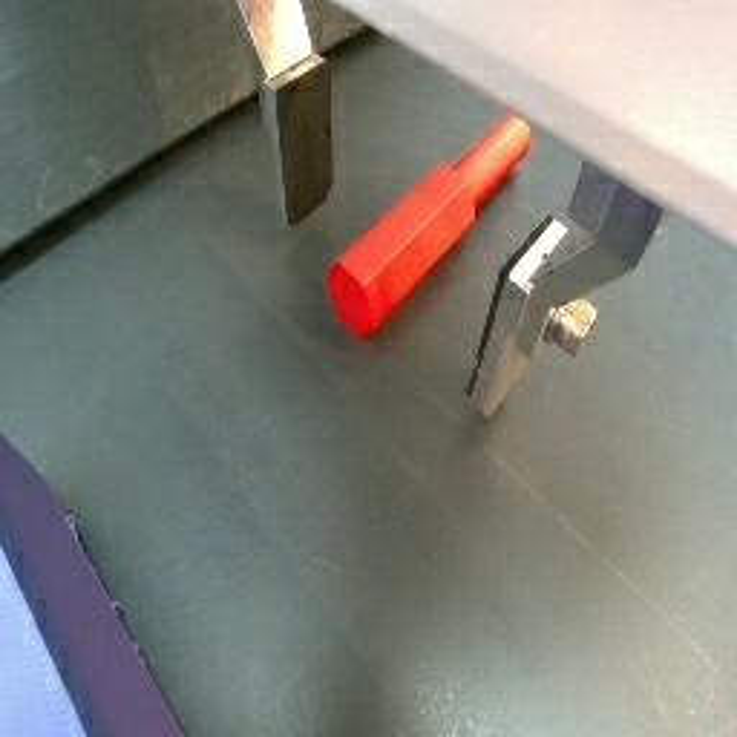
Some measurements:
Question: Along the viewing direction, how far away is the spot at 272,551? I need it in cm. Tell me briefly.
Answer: Roughly 11.9cm.

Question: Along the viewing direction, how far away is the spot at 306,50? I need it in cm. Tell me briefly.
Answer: Roughly 15.1cm.

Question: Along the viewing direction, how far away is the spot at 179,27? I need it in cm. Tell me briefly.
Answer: Roughly 18.4cm.

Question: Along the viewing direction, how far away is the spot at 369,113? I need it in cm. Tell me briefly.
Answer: Roughly 21.1cm.

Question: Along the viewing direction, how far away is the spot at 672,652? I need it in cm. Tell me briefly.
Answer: Roughly 11.0cm.

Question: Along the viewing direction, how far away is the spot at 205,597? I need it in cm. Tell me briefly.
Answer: Roughly 11.4cm.

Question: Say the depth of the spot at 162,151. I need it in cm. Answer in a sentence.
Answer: It's about 18.6cm away.

